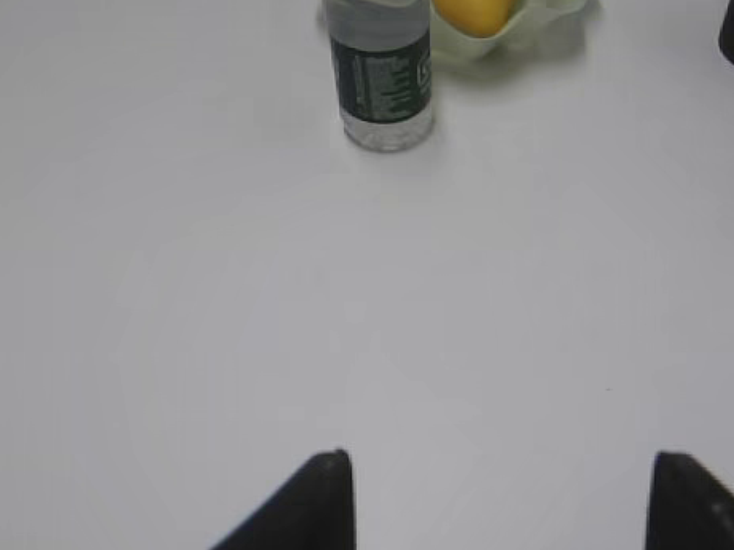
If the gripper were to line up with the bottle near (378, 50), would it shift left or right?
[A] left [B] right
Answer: A
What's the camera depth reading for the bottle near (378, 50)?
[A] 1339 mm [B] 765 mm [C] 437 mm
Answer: C
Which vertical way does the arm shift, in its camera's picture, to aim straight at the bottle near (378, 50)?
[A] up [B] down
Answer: A
